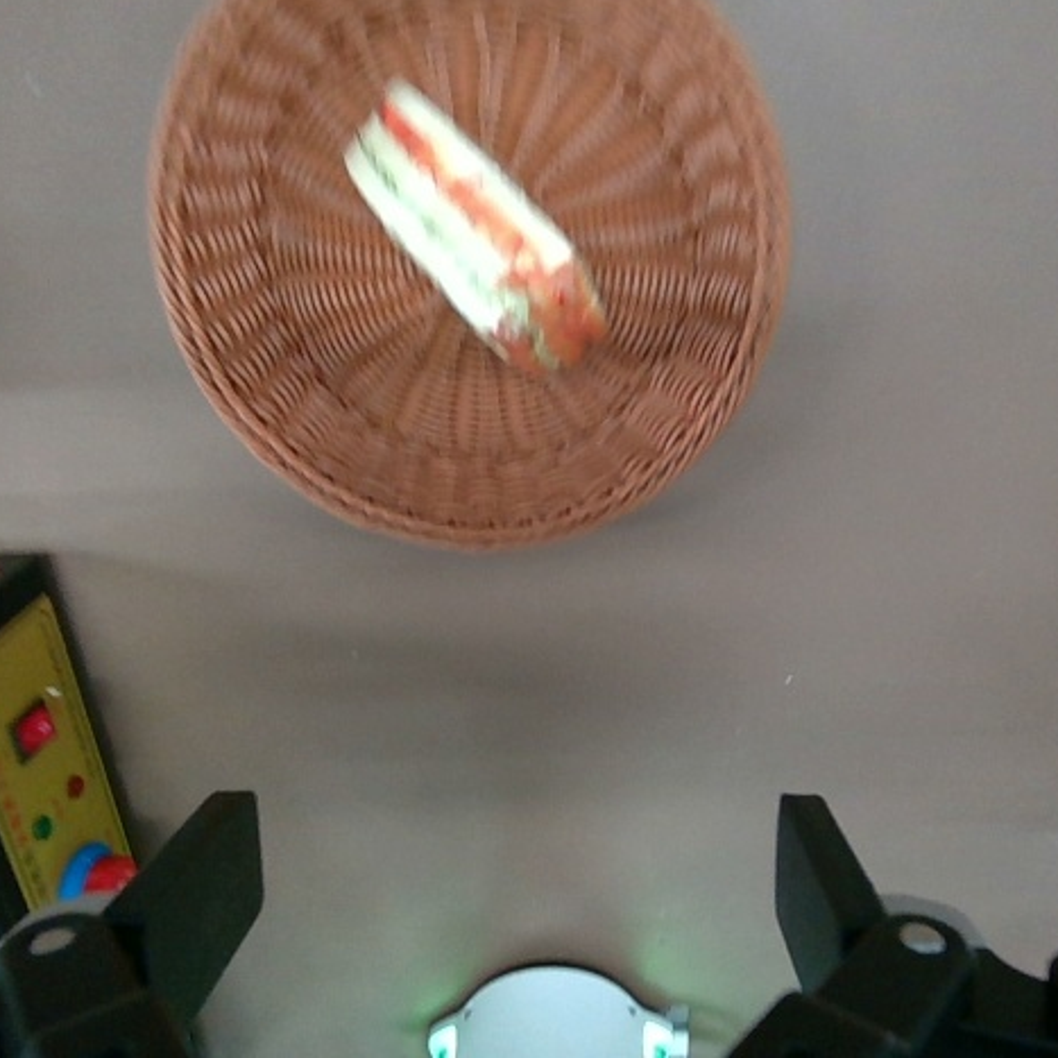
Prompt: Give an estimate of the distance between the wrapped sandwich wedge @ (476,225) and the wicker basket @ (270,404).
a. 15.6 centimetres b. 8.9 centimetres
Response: a

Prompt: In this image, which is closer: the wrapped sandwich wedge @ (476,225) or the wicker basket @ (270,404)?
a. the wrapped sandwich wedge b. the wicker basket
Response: a

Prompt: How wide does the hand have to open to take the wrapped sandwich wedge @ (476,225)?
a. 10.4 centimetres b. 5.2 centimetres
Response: b

